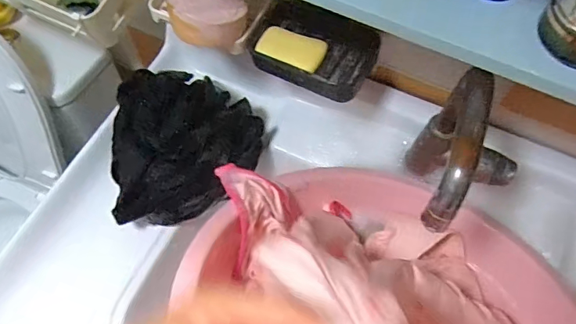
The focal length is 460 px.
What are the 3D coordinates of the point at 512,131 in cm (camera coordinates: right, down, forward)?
(28.6, -3.9, 58.8)

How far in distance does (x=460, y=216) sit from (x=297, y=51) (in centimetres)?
28.2

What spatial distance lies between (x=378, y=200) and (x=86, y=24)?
1.449 ft

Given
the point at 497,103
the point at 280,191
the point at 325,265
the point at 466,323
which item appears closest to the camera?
the point at 325,265

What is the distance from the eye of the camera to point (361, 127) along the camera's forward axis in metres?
0.615

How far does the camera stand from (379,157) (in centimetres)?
60.6

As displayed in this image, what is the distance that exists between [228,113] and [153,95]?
0.096 m

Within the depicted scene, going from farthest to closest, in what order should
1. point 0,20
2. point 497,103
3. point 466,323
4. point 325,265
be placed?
point 0,20, point 497,103, point 466,323, point 325,265

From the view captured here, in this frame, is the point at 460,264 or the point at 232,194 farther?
the point at 460,264

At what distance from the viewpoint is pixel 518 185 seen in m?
0.556

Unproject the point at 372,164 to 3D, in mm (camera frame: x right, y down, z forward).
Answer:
(112, 4, 611)

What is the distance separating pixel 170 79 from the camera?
1.899 ft

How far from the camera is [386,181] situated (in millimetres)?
599

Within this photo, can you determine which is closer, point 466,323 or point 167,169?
point 466,323

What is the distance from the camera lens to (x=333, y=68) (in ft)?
1.758

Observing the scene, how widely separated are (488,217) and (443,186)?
248mm

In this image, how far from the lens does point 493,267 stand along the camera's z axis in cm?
55.9

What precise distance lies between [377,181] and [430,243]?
101 mm

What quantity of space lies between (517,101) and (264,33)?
32.7cm

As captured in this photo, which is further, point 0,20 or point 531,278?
point 0,20

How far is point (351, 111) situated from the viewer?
2.021ft

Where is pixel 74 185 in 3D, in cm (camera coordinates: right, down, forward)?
(-27.0, 3.0, 58.2)

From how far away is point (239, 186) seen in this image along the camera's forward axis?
0.504 meters
